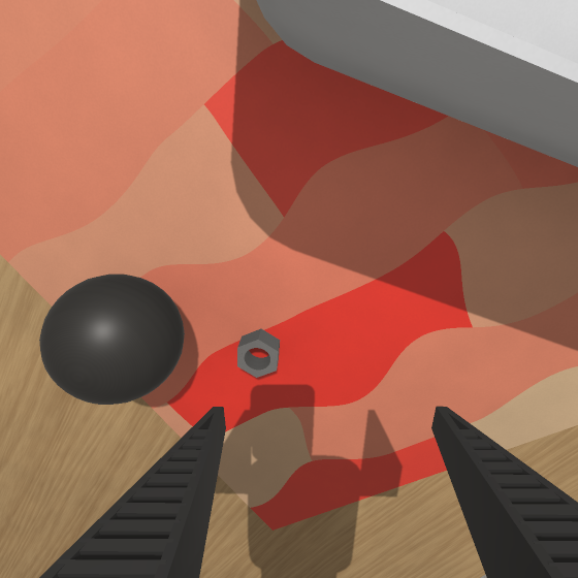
Question: How much distance separates the camera from the surface at (8,220) in metres?
Answer: 0.159

Question: How much distance separates the camera from the ball at (111,339) in metres?
Answer: 0.124

Question: How much distance separates the camera from the surface at (336,133) in metres?
Answer: 0.135

